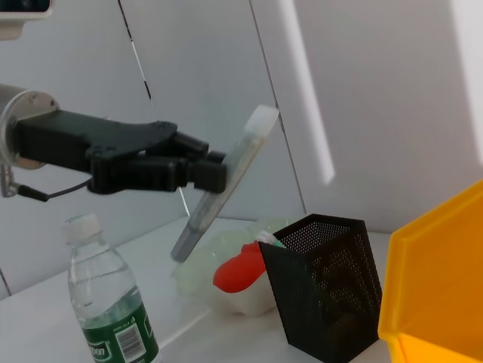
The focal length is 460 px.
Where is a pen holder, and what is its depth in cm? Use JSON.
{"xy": [328, 283], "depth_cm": 38.6}
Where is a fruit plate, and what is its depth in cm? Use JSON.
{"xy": [198, 265], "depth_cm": 61.3}
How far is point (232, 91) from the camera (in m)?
0.81
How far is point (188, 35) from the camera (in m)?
0.85
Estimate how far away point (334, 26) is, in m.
0.60
